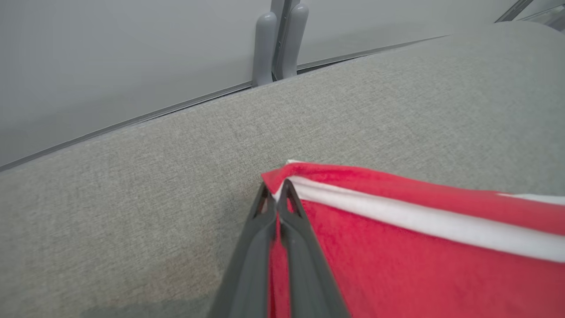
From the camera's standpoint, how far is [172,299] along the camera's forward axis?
10.3cm

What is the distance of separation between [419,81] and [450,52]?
3.14 inches

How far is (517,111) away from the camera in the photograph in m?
0.204

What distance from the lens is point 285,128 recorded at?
0.153 metres

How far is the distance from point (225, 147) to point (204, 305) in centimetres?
8.8

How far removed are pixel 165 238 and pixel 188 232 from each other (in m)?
0.012

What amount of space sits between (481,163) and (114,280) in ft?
0.839

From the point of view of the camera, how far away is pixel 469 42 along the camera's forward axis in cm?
24.6

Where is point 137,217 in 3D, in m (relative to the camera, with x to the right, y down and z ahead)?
(-0.078, 0.027, 0.115)

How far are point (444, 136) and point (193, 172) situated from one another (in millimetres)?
191

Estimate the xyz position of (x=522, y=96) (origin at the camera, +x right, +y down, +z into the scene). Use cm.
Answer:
(26.0, -7.8, 21.9)

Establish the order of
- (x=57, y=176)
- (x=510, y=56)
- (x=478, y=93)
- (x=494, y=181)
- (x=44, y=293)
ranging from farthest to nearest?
(x=510, y=56) → (x=478, y=93) → (x=494, y=181) → (x=57, y=176) → (x=44, y=293)

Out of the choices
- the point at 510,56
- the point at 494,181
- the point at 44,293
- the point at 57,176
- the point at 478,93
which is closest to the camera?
the point at 44,293

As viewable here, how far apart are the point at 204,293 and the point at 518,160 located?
260 millimetres

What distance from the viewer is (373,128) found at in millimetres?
164

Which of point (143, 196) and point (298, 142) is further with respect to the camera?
point (298, 142)

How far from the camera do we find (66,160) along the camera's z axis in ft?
0.403

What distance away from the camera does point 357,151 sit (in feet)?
0.502

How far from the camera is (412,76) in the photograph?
0.650 feet

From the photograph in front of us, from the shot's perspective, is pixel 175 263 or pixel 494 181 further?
pixel 494 181

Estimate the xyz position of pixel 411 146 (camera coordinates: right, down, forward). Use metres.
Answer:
(0.098, -0.016, 0.162)

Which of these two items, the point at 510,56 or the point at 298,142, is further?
the point at 510,56

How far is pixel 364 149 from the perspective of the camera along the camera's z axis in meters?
0.154
